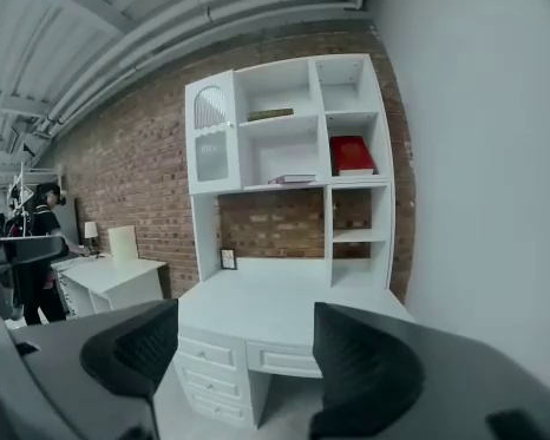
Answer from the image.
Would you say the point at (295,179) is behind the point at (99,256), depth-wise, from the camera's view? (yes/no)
no
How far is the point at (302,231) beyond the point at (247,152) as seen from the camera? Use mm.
approx. 190 millimeters
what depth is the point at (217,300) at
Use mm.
approx. 775 millimeters
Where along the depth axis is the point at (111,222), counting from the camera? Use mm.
approx. 1398 millimeters
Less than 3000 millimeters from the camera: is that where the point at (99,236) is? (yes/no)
yes
